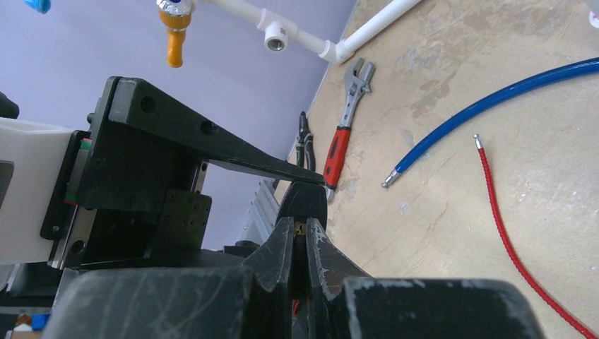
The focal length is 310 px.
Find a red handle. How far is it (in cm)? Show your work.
Pixel: (335, 157)
Edge pixels: (328, 187), (343, 127)
Size in the image = sqrt((343 - 328)^2 + (187 - 127)^2) = 62 px
Actual size ≈ 10.5 cm
Distance = focal length * actual size / size in the image = 310 * 10.5 / 62 = 52.5 cm
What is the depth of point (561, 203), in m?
0.255
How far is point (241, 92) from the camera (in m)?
0.653
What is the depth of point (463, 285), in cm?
3.2
